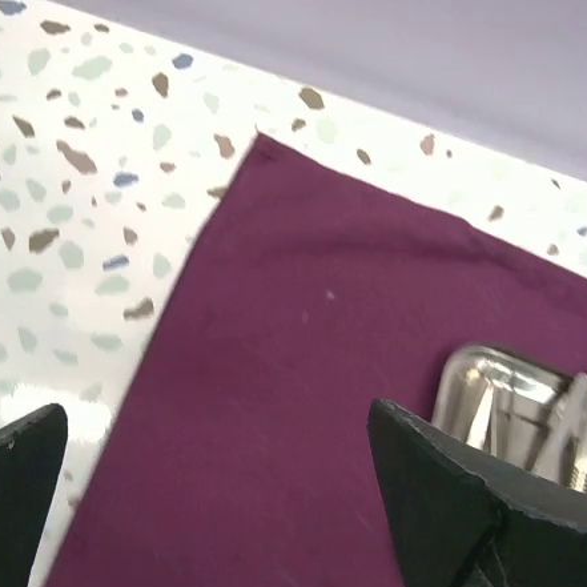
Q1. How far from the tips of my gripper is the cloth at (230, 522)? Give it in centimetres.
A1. 16.6

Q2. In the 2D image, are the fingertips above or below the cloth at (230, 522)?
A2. Above

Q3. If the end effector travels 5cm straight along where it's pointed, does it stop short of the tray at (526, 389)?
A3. Yep

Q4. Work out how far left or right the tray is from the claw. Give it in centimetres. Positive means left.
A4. -19.5

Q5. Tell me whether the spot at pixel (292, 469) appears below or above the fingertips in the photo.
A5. Below

